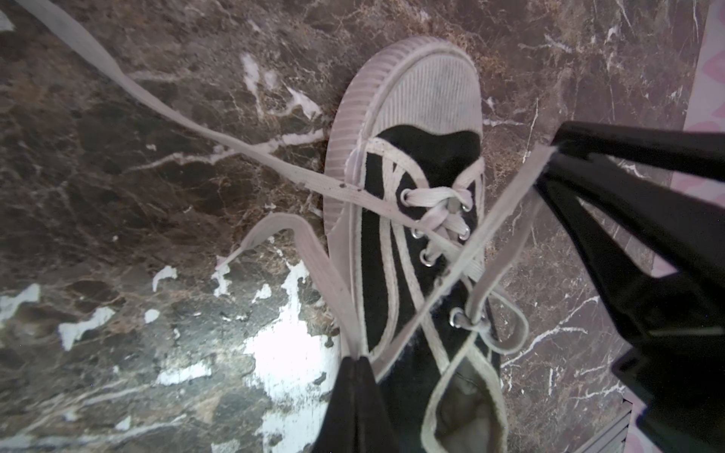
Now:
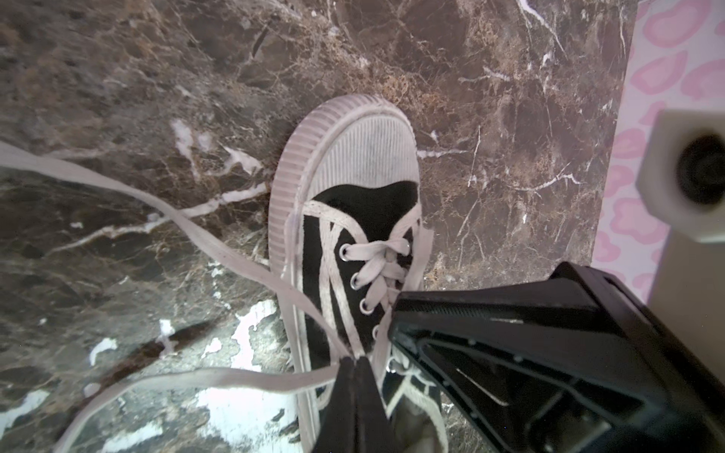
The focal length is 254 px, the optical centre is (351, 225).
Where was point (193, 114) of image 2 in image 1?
[261, 50]
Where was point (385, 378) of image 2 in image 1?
[451, 331]
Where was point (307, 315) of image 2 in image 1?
[364, 261]
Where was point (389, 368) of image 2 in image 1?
[453, 322]
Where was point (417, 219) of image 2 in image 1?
[480, 173]
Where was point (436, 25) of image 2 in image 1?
out of view
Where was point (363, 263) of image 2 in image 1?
[424, 210]
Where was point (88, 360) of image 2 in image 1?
[151, 285]
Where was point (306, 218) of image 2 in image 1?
[369, 155]
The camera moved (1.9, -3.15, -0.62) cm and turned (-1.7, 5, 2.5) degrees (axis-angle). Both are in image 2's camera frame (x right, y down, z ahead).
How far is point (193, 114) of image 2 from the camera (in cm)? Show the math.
In image 1: (261, 50)
Lens distortion: small, but non-square pixels can throw off triangulation
Depth by eye ≈ 12.5 cm
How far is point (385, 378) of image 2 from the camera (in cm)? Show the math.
In image 1: (451, 331)
Lens distortion: small, but non-square pixels can throw off triangulation
Depth by eye ≈ 12.7 cm
